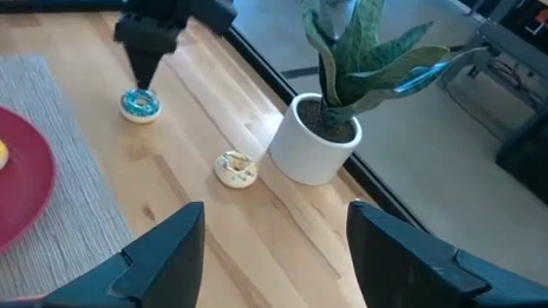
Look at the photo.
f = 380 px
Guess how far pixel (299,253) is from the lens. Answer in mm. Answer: About 414 mm.
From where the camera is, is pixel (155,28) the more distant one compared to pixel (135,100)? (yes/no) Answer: No.
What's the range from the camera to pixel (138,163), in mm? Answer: About 414 mm.
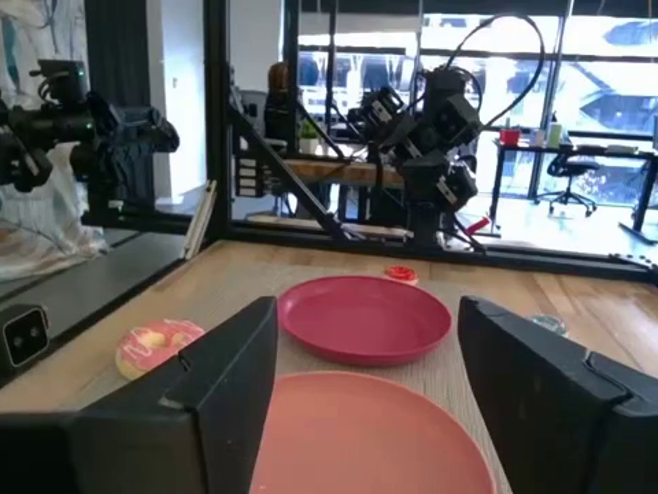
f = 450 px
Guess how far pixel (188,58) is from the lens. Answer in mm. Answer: About 3782 mm.
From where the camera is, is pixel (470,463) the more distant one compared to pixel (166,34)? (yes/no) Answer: No.
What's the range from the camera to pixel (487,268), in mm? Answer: About 719 mm.
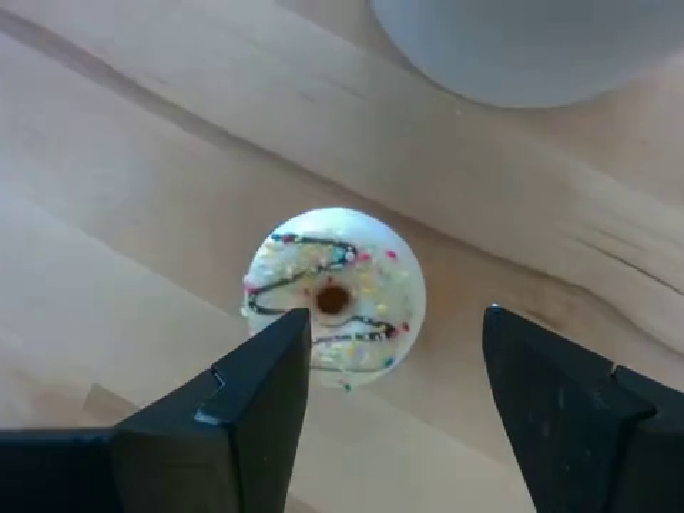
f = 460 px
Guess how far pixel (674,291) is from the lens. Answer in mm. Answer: About 123 mm.
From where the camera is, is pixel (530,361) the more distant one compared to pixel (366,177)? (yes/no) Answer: No.
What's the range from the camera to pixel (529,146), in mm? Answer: About 124 mm.
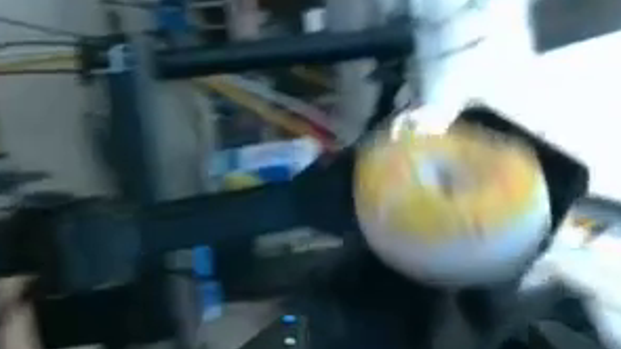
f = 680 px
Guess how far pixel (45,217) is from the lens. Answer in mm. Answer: About 603 mm.
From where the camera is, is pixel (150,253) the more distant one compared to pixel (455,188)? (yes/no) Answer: Yes.
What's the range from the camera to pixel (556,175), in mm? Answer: About 269 mm.
